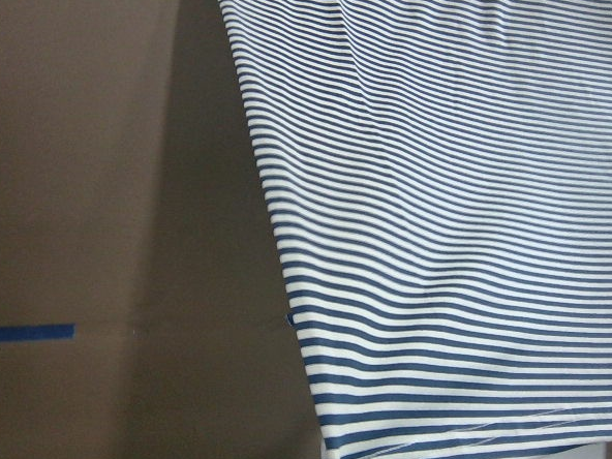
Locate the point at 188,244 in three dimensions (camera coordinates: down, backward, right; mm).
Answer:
(10, -322, -79)

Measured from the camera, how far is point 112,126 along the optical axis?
0.312 metres

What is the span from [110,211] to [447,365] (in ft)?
0.739

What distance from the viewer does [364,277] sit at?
0.224 m

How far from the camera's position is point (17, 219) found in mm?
299

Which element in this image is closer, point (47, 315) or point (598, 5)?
point (47, 315)

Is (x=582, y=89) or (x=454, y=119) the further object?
(x=582, y=89)

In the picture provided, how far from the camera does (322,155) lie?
0.265 m

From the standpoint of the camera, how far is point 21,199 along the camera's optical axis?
0.299 metres

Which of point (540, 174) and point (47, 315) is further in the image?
point (540, 174)

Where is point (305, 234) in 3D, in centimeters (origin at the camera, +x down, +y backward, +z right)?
(0.2, -22.1, 0.0)

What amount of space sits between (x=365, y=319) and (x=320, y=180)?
0.257 ft

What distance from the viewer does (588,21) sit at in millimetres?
402

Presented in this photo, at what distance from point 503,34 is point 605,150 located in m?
0.118

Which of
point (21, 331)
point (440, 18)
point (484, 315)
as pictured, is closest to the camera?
point (484, 315)

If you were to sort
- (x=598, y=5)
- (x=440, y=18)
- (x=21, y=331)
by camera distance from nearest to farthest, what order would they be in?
1. (x=21, y=331)
2. (x=440, y=18)
3. (x=598, y=5)

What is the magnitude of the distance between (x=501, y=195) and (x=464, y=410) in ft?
0.497

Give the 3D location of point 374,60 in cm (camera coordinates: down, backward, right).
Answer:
(-11.4, -32.6, 4.6)

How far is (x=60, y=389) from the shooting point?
0.962 ft

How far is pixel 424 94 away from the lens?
13.00 inches

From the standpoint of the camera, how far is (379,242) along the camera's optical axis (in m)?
0.242

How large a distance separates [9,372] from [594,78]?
466 mm

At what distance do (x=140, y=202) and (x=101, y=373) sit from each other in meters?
0.112
